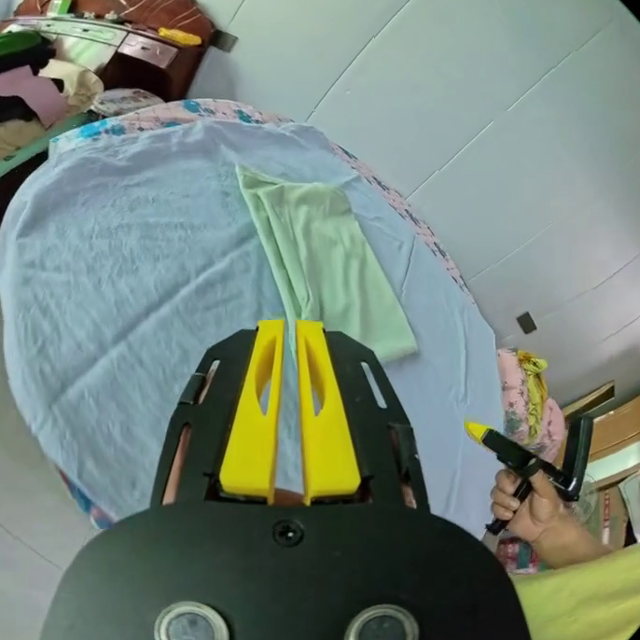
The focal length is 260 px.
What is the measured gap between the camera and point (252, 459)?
0.06 meters

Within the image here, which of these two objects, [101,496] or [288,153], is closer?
[101,496]

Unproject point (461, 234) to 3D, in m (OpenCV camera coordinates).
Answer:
(0.733, -0.436, 1.225)

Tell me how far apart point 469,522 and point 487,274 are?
129.9 centimetres

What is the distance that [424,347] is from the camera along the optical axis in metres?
0.57

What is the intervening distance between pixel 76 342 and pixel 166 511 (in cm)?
23.2

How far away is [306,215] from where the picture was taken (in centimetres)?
48.3

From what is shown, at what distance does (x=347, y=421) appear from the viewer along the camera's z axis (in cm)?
7.8

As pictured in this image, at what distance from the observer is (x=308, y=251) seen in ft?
1.39

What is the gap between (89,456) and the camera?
142 mm

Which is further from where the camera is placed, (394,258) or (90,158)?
(394,258)

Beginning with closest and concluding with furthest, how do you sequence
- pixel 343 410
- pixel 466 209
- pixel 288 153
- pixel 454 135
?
1. pixel 343 410
2. pixel 288 153
3. pixel 454 135
4. pixel 466 209

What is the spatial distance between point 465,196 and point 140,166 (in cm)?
128.9

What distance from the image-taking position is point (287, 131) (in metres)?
0.69

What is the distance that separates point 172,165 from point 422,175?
110.1 centimetres

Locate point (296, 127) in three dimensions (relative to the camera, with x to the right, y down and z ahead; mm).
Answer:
(-59, -620, 718)

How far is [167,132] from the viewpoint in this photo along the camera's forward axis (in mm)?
356

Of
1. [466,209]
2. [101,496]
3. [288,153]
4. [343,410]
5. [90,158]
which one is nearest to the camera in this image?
[343,410]

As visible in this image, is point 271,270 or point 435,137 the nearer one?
point 271,270

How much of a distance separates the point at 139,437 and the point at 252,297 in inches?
8.47

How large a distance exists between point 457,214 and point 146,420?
1.42 m

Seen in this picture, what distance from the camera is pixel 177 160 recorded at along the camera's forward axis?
0.36 meters

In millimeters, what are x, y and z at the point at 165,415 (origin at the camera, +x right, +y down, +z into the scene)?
(-140, 88, 205)
